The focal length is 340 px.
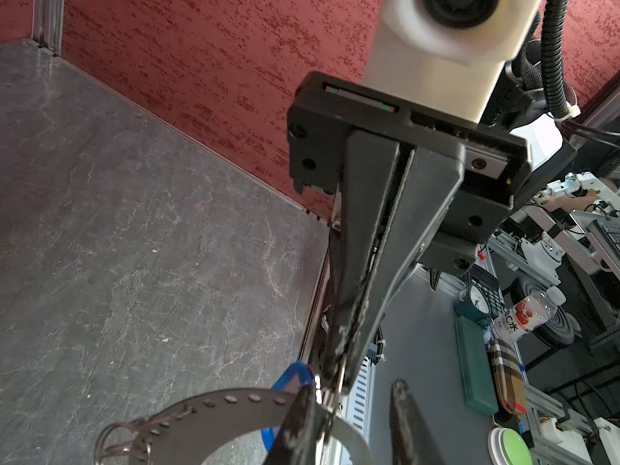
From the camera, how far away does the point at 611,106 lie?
557 millimetres

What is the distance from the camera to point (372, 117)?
0.130 meters

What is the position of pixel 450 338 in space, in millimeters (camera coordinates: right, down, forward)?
(332, 231, 770)

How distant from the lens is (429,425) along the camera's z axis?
60.1 centimetres

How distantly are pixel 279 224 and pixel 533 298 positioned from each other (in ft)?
2.039

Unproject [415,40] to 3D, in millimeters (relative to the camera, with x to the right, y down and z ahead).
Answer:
(31, -53, 93)

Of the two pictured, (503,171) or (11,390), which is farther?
(11,390)

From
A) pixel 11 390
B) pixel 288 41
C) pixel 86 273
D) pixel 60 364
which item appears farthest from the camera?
pixel 288 41

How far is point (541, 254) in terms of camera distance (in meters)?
1.256

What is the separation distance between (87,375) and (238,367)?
17.6cm

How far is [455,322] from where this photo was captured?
81.3 cm

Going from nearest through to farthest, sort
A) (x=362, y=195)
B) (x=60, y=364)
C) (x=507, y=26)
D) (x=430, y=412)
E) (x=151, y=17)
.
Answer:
(x=507, y=26), (x=362, y=195), (x=60, y=364), (x=430, y=412), (x=151, y=17)

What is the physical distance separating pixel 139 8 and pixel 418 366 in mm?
877

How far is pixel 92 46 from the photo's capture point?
2.560ft

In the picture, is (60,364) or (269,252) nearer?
(60,364)

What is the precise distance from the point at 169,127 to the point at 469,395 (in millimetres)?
814

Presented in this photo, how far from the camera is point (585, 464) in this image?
0.700m

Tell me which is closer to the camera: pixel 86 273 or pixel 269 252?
pixel 86 273

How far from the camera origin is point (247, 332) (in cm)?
55.9

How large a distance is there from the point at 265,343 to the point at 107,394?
0.206m

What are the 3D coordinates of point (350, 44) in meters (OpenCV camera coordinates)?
(0.082, -0.347, 0.637)

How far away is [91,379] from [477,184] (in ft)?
1.549

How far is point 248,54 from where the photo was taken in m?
0.702
